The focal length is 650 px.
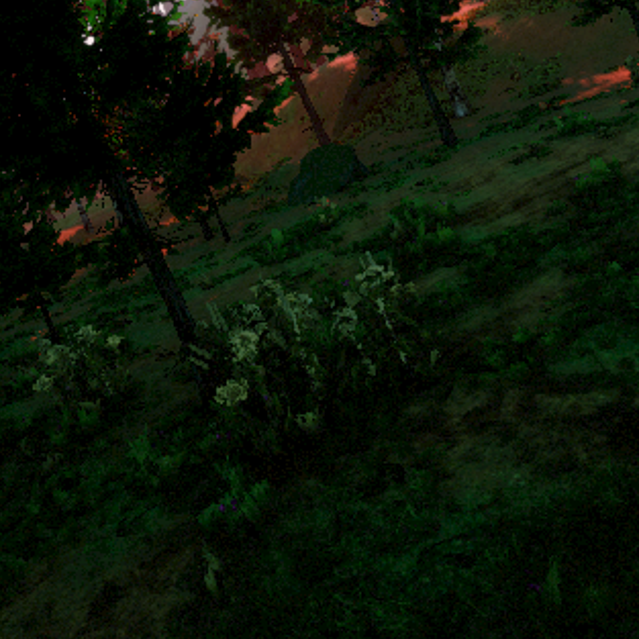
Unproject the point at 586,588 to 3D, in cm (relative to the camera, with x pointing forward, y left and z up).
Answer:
(291, -101, -100)

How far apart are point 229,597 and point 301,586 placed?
1.40 feet

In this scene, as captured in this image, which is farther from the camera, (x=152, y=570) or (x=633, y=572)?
(x=152, y=570)

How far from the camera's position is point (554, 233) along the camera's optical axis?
7.83 m

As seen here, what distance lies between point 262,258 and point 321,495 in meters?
9.66

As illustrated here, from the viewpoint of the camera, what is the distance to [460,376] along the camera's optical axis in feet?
17.0

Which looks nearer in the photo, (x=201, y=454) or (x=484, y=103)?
(x=201, y=454)

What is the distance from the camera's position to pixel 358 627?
3.39m

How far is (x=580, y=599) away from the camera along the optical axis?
10.2 feet

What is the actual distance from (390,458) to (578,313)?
2119 mm

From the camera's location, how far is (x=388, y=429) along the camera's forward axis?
5.13 metres

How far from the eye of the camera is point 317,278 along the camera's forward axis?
1070 cm

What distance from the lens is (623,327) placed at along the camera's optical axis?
5.16 meters

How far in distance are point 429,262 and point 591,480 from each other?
537 cm

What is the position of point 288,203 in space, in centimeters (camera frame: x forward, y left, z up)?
(2076, 102, 381)

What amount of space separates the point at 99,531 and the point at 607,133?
10.6 meters

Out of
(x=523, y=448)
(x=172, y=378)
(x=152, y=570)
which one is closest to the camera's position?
(x=523, y=448)

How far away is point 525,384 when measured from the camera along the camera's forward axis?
4.93 meters

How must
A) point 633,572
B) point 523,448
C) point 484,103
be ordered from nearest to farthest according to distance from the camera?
point 633,572
point 523,448
point 484,103

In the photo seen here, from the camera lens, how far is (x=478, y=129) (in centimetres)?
1997

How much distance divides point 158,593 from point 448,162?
46.7 ft

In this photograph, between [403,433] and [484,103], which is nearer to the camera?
[403,433]

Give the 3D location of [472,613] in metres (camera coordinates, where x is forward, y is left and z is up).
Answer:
(3.31, -0.66, -1.26)
